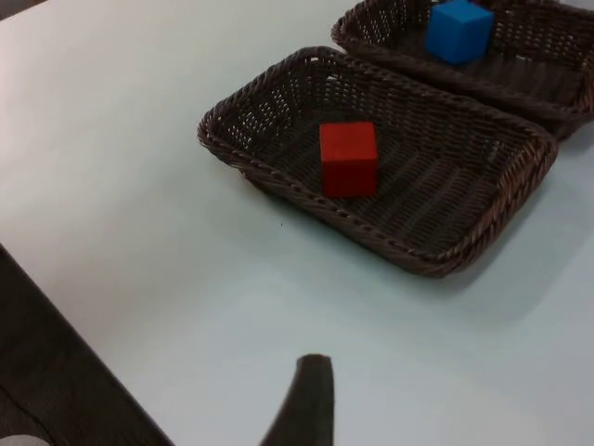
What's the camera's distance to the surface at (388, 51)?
23 inches

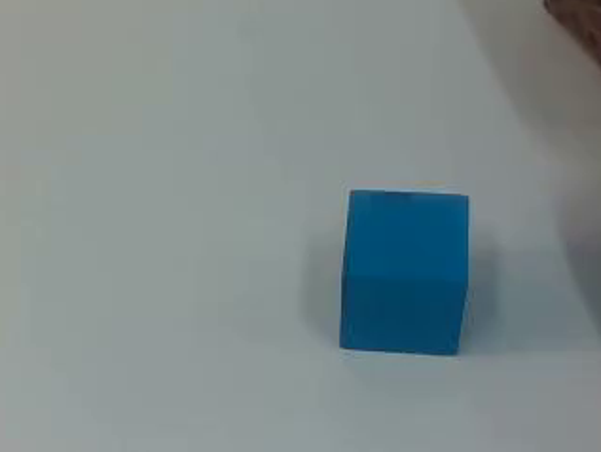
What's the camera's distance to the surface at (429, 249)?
18 inches

